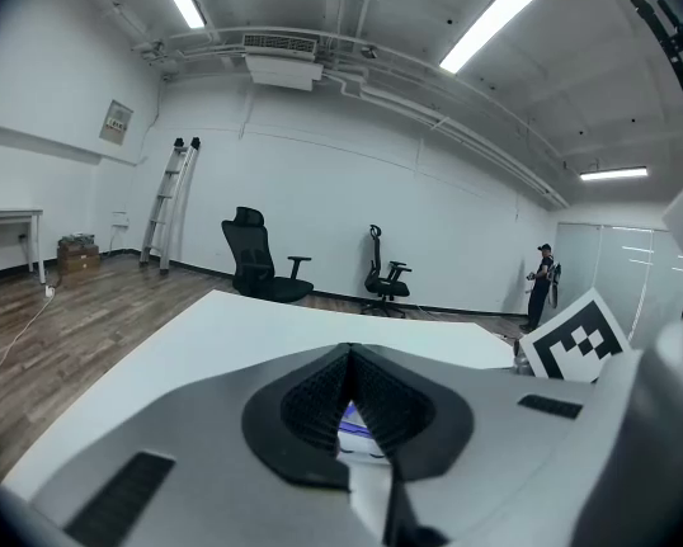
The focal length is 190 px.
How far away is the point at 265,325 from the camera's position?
404 mm

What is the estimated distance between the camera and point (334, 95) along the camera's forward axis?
6.923ft

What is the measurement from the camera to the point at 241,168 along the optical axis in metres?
2.239

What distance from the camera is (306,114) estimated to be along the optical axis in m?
2.149

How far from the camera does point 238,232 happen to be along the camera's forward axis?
5.072 feet

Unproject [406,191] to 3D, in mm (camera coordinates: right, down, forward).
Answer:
(949, -1188, 2530)

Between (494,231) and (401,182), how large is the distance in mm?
1988

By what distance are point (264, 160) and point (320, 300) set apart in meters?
2.079

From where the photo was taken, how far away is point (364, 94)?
1.758 metres

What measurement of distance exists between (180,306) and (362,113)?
10.827ft

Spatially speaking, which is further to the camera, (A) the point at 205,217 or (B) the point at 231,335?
(A) the point at 205,217

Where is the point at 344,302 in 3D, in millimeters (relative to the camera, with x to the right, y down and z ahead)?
(44, 419, 2738)

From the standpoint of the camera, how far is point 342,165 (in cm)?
236.9

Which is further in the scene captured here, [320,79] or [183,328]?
[320,79]

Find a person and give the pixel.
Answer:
(541,287)

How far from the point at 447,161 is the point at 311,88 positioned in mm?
2296

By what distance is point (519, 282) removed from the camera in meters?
3.126

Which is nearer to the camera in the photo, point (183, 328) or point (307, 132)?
point (183, 328)
